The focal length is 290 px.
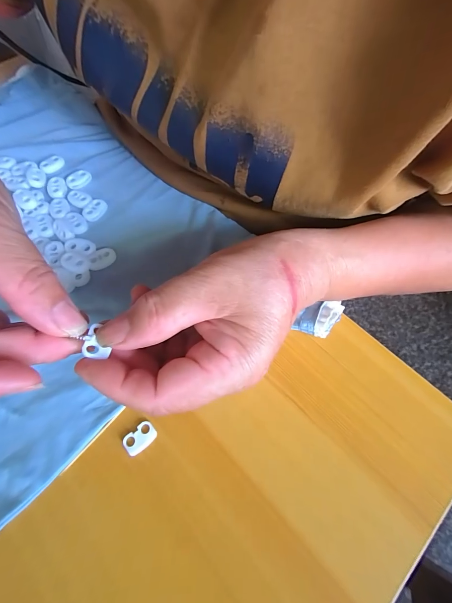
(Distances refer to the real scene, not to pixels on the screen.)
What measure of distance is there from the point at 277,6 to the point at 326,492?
0.223 meters

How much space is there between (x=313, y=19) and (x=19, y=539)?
27.6 centimetres

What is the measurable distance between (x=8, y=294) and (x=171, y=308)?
0.065 m

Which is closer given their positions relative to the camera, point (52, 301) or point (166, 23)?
point (52, 301)

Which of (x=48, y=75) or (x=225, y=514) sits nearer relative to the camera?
(x=225, y=514)

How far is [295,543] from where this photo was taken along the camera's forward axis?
0.480 ft

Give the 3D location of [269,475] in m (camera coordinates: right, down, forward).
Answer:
(0.024, 0.097, 0.159)

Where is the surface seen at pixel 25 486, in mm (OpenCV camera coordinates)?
(-108, 100, 154)

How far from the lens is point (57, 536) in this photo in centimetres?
15.0

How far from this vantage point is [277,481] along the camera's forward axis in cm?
15.8

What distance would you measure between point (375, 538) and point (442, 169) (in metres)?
0.186

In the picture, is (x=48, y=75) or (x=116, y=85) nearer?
(x=116, y=85)

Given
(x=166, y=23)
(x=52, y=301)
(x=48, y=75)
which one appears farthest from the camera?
(x=48, y=75)

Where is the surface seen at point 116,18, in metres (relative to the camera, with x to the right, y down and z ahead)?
(-0.063, -0.161, 0.163)

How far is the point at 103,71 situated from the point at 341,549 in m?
0.309

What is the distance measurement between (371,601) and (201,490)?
0.094m

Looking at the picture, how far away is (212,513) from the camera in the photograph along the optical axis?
0.499 feet

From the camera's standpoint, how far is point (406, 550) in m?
0.144

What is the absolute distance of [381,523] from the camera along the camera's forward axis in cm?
14.9

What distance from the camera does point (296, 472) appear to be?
160mm

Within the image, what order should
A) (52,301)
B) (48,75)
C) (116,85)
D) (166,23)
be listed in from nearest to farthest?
(52,301), (166,23), (116,85), (48,75)

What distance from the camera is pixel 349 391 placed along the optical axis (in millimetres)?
180

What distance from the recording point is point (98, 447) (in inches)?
6.55
